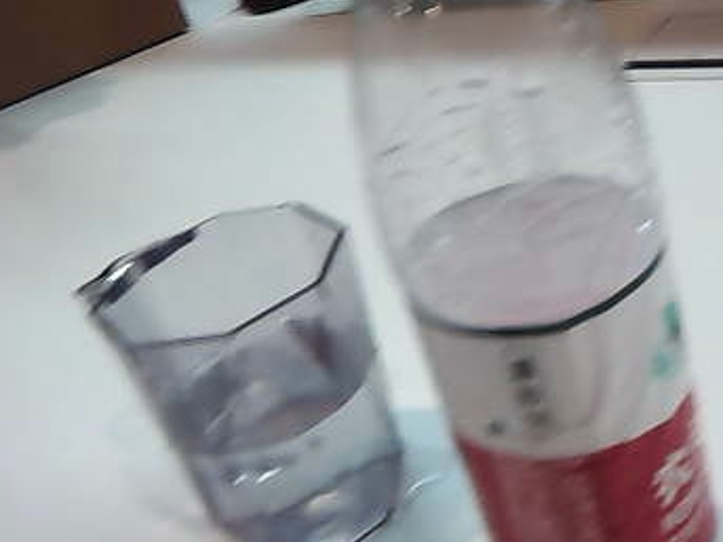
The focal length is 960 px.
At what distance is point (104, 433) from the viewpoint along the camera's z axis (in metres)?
0.44

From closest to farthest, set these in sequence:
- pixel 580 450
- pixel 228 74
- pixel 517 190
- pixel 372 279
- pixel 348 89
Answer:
pixel 517 190 < pixel 580 450 < pixel 372 279 < pixel 348 89 < pixel 228 74

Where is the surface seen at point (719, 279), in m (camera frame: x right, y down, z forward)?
(0.153, 0.004, 0.398)

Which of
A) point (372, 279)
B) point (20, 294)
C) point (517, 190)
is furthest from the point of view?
point (20, 294)

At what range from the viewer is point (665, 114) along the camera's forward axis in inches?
21.50

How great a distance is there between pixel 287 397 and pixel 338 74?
52.7 cm

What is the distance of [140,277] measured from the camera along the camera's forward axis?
32.7 centimetres

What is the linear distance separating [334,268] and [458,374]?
0.292ft

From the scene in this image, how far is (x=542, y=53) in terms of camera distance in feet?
0.58

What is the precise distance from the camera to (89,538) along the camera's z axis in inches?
15.14

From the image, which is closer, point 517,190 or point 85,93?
point 517,190

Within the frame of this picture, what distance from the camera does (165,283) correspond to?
328 millimetres

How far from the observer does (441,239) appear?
19.2 centimetres

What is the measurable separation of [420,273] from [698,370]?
0.648 feet

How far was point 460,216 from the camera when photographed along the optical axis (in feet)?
0.62

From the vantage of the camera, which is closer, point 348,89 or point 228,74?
point 348,89

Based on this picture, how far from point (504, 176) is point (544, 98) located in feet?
0.06

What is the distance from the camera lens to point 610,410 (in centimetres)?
20.3

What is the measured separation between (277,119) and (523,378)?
55.0cm

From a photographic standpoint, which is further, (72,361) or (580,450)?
(72,361)

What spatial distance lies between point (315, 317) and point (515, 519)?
86 millimetres

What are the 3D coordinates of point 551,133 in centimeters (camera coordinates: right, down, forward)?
(3.6, -2.6, 18.0)

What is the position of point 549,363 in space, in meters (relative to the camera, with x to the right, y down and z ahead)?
(0.039, 0.019, 0.197)
